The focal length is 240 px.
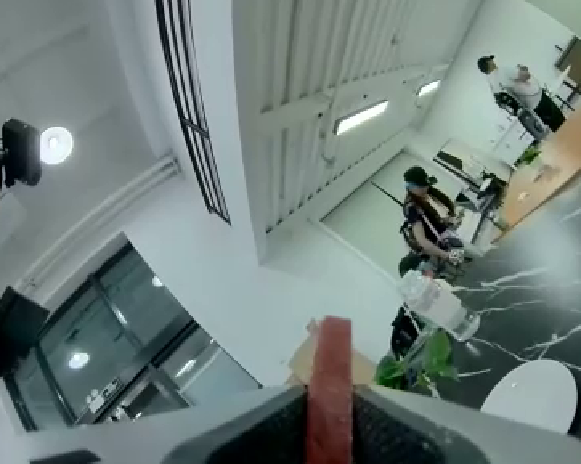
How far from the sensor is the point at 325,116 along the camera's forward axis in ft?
9.426

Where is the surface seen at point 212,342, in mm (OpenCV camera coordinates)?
(-1105, 1486, 3100)

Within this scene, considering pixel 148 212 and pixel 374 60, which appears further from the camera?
pixel 148 212

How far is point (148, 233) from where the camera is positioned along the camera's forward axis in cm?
376.3

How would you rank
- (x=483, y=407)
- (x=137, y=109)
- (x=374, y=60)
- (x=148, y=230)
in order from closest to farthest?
(x=483, y=407), (x=374, y=60), (x=137, y=109), (x=148, y=230)

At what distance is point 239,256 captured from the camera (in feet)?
11.613

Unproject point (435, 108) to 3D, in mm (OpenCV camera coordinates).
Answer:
(3204, -2953, 4784)

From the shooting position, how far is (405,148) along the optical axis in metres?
5.184

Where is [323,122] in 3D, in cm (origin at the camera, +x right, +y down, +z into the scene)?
(38.3, -137.3, 295.4)

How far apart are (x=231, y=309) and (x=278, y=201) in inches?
62.84

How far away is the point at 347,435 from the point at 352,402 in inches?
0.56

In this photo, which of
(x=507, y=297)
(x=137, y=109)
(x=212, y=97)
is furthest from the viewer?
(x=137, y=109)

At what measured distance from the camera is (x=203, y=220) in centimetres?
384.2

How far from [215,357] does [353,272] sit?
228.4cm

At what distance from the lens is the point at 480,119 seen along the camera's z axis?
4.186m

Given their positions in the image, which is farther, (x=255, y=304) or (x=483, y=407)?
(x=255, y=304)

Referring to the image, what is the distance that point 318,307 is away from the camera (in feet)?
10.328

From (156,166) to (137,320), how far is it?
246.1cm

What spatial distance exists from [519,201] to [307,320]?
2663 millimetres

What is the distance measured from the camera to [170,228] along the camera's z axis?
3.785 metres

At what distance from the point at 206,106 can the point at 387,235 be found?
333.6 centimetres

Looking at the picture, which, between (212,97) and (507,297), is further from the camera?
(212,97)

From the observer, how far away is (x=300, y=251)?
361.4 centimetres
